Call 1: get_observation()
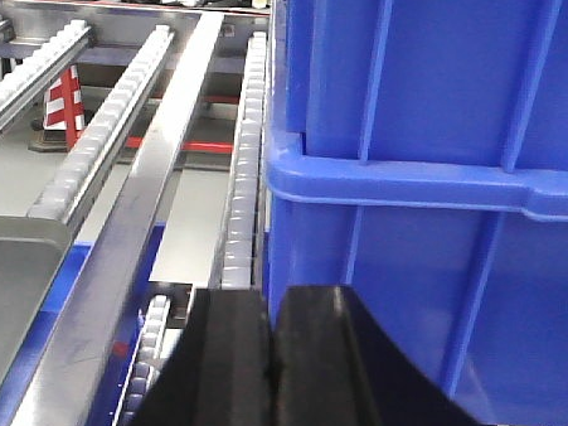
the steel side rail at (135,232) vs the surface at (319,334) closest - The surface at (319,334).
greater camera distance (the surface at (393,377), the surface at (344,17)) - The surface at (344,17).
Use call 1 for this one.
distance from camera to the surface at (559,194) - 271 millimeters.
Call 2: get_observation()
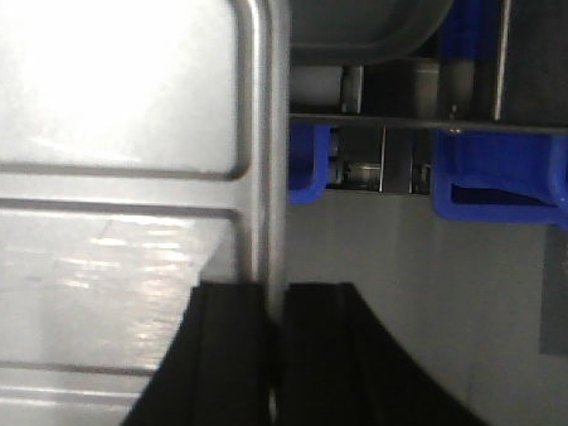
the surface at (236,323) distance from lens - 101 millimeters.
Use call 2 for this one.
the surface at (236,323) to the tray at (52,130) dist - 57 millimeters.
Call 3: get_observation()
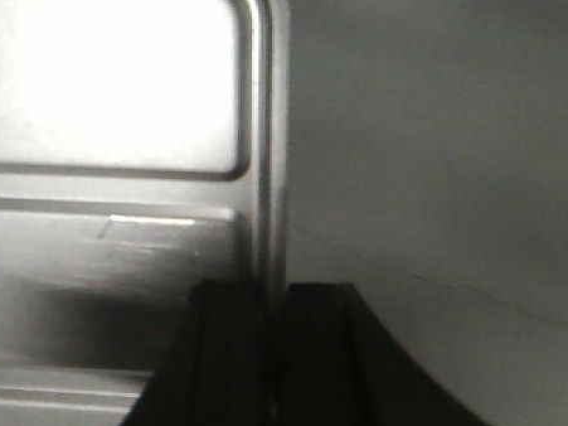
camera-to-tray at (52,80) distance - 110 millimeters.
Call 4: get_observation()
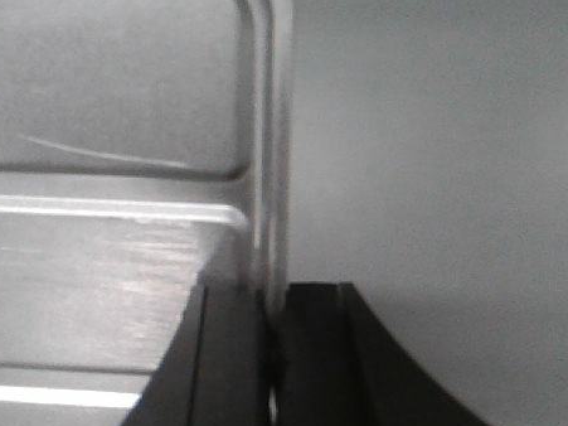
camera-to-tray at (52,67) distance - 121 millimeters.
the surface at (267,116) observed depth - 116 millimeters.
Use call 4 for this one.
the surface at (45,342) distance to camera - 143 millimeters.
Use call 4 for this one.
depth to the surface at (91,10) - 117 millimeters.
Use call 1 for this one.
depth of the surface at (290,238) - 297 millimeters.
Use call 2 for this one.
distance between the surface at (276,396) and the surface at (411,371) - 18 millimeters.
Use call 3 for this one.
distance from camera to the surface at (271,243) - 115 millimeters.
